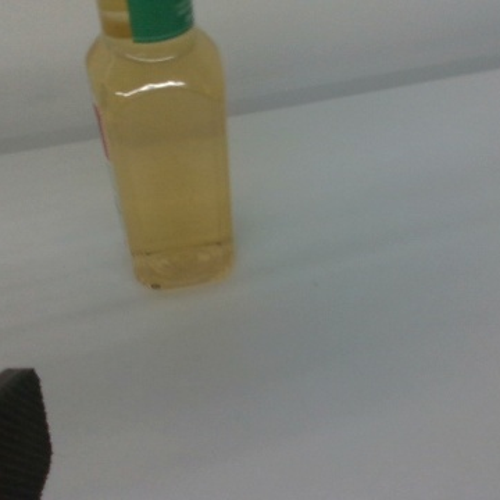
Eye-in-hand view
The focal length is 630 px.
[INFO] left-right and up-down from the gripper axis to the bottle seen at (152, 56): left: 54 millimetres, up: 48 millimetres
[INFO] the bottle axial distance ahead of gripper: 191 millimetres
